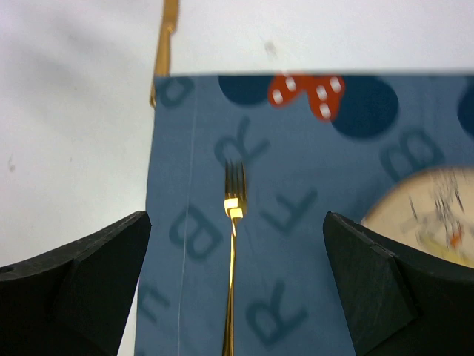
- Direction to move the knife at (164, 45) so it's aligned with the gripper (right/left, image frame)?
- right
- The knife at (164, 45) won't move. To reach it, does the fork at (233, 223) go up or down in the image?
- up
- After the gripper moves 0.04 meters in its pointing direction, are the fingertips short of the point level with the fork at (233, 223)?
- yep
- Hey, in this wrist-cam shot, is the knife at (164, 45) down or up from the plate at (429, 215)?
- up
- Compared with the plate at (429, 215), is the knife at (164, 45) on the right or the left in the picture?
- left
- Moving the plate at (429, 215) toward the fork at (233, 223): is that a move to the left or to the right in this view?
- left
